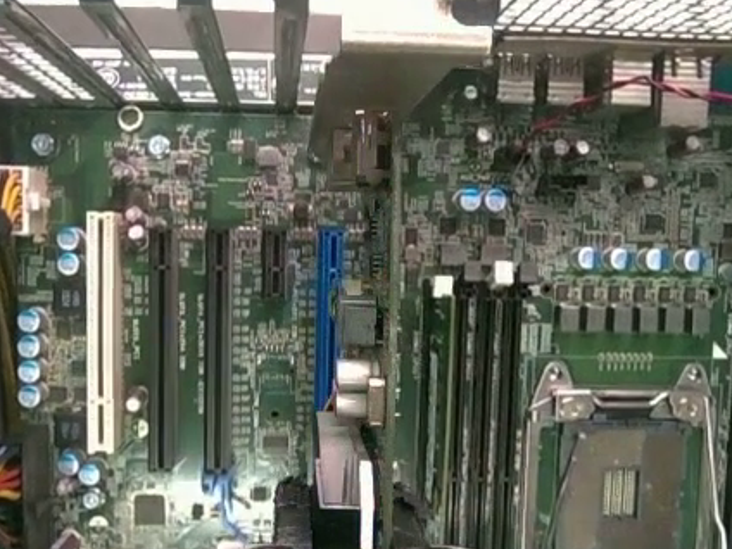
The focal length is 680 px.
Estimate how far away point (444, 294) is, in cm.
23.7
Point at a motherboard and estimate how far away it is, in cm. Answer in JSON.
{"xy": [246, 392], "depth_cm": 25.5}
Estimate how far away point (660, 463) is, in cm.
26.4
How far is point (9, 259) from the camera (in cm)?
24.3
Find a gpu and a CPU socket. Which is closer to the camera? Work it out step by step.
Gpu: at (346, 479), depth ≈ 13.6 cm
CPU socket: at (625, 479), depth ≈ 26.4 cm
Depths: 13.6 < 26.4
Closer to the camera: gpu
